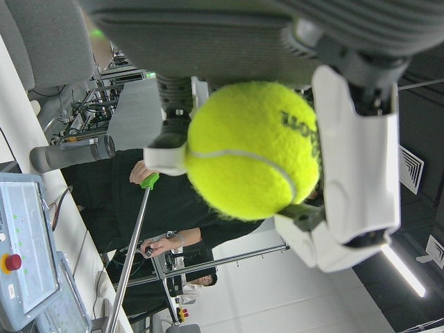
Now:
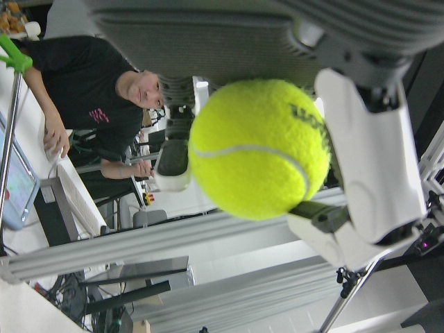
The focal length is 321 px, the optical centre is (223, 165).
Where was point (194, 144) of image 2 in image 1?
moved
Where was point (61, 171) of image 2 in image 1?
[108, 306]
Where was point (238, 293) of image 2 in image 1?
out of view
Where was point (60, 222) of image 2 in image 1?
out of view
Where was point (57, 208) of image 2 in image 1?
out of view
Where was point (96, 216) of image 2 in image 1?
out of view
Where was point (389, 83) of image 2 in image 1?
on the gripper
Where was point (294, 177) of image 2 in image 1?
moved
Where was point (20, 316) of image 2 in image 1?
out of view
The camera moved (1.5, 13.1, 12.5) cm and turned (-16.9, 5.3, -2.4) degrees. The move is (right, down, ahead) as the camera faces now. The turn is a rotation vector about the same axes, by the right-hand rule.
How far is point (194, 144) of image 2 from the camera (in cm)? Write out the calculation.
Same point in image 1: it moved, so can't triangulate
Depth by eye ≈ 11.5 cm
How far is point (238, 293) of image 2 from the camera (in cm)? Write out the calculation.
Same point in image 1: out of view, so can't triangulate
Depth by eye ≈ 233.4 cm
